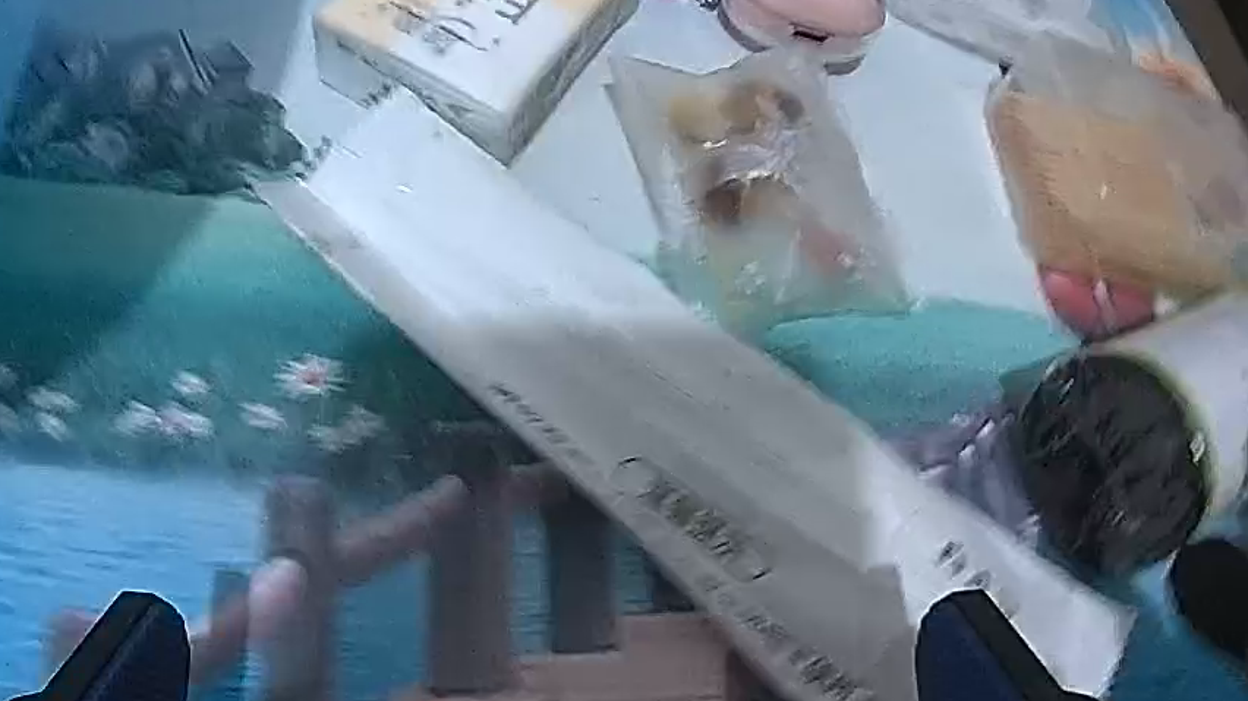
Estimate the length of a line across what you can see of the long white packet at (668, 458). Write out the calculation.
Real span ≈ 4.0 cm
Endpoints: (622, 522), (750, 346)
Apparent span = √((750 - 622)² + (522 - 346)²) = 218 px
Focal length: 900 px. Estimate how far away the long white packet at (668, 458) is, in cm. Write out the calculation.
Depth = focal length × real span / apparent span = 900 × 4.0 / 218 = 16.5 cm
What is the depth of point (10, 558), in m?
0.129
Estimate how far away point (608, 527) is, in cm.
15.7
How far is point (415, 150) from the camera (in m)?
0.171
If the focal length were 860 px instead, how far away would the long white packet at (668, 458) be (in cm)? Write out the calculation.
Depth = focal length × real span / apparent span = 860 × 4.0 / 218 = 15.8 cm
